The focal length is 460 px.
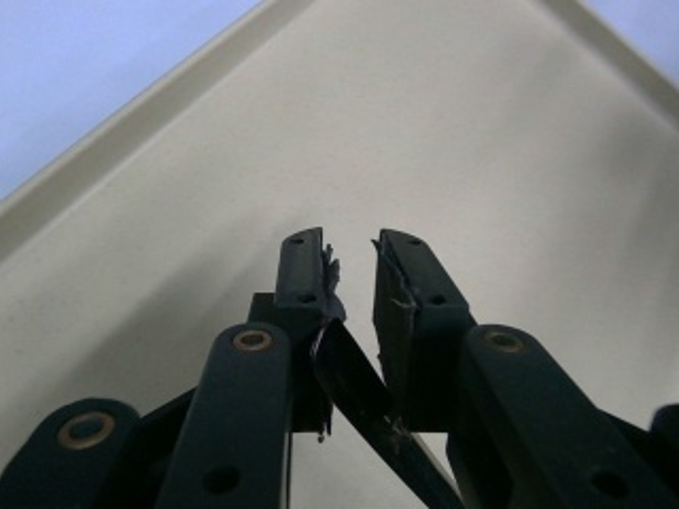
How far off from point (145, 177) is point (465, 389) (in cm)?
11.3

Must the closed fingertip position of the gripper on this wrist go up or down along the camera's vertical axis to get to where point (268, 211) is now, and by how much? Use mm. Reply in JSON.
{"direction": "up", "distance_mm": 22}

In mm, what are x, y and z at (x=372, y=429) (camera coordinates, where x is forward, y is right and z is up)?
(83, 6, -31)

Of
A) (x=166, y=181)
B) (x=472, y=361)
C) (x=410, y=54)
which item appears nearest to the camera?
(x=472, y=361)

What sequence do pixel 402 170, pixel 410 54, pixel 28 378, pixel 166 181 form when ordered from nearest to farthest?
pixel 28 378
pixel 166 181
pixel 402 170
pixel 410 54

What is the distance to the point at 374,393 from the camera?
0.09 metres

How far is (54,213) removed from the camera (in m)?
0.12

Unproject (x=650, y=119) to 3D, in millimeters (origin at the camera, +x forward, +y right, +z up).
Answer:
(245, 158, 69)

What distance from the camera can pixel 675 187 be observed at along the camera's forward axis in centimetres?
23.4

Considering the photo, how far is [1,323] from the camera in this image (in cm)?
11.2

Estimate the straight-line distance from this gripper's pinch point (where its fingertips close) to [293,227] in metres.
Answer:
0.04

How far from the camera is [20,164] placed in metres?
0.13

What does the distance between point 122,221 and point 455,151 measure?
12.9 centimetres

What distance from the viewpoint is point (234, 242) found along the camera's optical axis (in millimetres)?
143

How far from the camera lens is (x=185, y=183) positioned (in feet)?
0.47

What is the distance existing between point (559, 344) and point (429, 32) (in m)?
0.14

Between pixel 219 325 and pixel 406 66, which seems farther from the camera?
pixel 406 66

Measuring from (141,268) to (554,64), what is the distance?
21.5 cm

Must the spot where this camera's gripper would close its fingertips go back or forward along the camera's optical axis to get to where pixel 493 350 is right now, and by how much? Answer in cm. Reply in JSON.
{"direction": "back", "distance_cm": 4.3}

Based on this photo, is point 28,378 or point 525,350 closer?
point 525,350

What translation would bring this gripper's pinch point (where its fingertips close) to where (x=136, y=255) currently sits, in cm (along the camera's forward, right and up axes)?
(1.6, -6.1, 0.7)

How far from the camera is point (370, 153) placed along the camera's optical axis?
173 mm

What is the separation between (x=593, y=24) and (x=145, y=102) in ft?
0.74

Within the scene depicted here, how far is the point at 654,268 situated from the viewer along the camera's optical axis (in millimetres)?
210

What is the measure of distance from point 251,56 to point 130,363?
4.50 inches

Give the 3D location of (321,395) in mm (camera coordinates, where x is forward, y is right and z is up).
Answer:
(82, -3, -25)

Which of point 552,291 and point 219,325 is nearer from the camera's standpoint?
point 219,325
